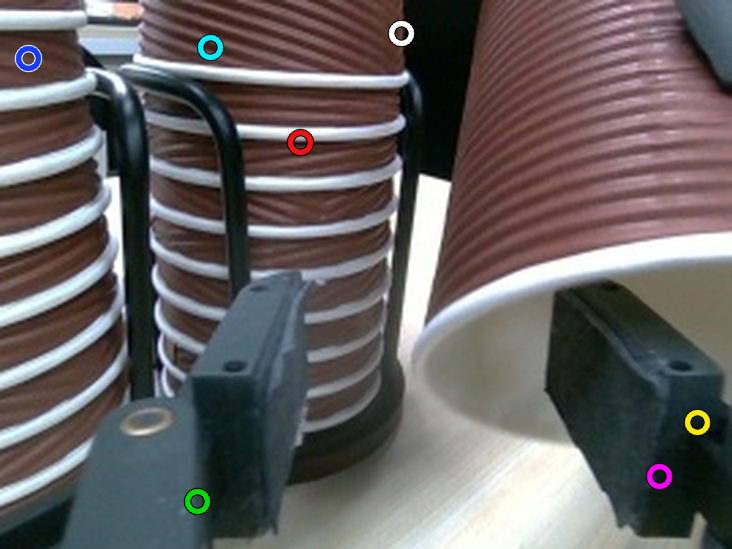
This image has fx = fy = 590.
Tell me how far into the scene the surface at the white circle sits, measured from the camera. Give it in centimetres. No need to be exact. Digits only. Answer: 19
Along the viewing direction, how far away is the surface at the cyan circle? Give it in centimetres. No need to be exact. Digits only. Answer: 16
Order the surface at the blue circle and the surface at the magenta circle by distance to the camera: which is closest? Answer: surface at the magenta circle
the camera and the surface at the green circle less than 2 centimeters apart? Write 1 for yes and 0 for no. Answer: 0
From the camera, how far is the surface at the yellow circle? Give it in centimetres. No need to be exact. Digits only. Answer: 7
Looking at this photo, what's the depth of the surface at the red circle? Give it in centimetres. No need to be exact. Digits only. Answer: 17
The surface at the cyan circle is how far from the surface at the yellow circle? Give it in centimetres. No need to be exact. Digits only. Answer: 14
